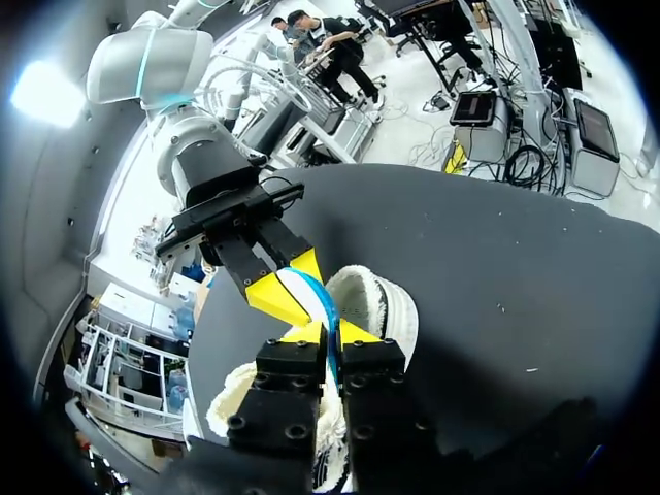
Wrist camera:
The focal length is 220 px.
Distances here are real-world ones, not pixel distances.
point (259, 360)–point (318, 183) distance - 0.312 m
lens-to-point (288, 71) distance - 1.270 m
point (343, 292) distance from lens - 0.158 m
